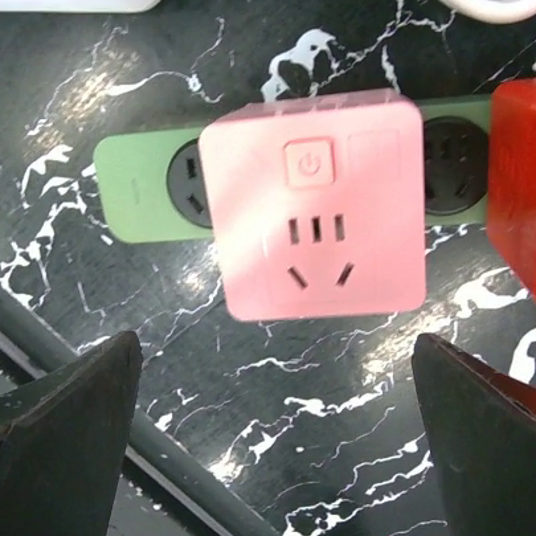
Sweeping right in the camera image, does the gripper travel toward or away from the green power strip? away from
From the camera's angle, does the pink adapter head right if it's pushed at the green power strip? no
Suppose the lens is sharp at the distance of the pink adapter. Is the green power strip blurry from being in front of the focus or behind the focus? behind the focus
